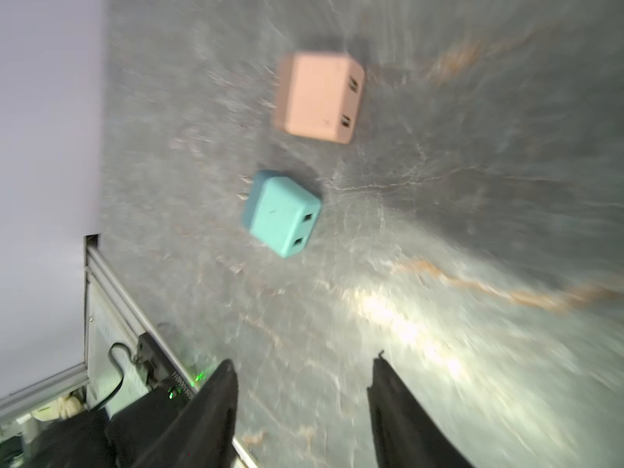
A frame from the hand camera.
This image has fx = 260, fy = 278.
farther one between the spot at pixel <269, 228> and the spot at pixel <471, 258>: the spot at pixel <269, 228>
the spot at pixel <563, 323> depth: 0.12 m
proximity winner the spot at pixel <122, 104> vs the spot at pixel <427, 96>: the spot at pixel <427, 96>
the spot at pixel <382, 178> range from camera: 0.15 m
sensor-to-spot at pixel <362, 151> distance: 0.16 m
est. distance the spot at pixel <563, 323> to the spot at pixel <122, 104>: 0.43 m
